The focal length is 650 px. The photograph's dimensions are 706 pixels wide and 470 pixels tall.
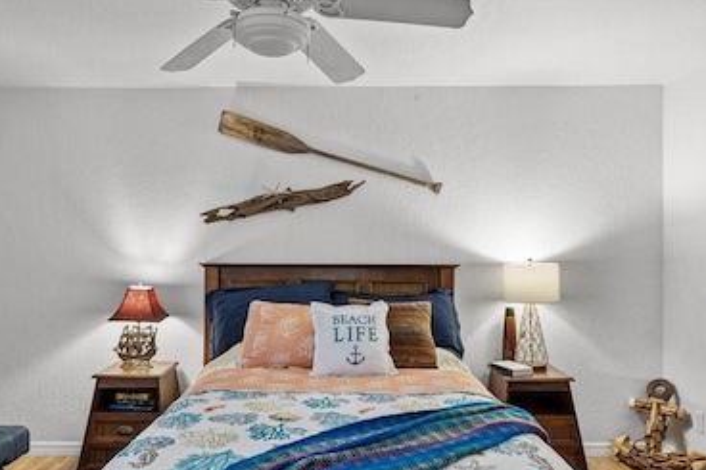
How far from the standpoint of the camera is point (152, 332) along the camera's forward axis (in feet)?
13.1

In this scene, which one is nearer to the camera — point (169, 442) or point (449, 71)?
point (169, 442)

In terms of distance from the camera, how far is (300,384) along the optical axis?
2.94 metres

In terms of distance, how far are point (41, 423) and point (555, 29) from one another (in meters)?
3.86

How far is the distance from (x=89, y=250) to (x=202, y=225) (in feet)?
2.48

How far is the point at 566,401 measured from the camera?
379 cm

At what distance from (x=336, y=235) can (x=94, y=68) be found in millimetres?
1776

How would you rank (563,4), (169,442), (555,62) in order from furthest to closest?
1. (555,62)
2. (563,4)
3. (169,442)

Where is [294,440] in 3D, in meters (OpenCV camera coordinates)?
(-0.19, 0.67, 2.09)

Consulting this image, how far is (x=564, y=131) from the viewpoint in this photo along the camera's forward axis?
427cm

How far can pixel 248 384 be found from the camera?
2904 millimetres

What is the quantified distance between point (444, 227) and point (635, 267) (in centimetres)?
127

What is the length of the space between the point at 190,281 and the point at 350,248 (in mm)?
1064

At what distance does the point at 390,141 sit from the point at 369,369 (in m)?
1.69

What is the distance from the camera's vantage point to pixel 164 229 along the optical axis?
4.21 meters

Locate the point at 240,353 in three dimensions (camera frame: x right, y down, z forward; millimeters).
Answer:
(-618, 654, 3511)

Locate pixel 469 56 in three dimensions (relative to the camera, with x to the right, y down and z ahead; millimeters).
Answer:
(642, -989, 3634)

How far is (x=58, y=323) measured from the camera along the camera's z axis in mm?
4147

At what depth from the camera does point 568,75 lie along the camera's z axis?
403 cm

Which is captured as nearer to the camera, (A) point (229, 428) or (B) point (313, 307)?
(A) point (229, 428)

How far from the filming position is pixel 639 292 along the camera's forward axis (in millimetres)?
4246

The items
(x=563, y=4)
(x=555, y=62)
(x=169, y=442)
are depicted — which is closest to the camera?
(x=169, y=442)
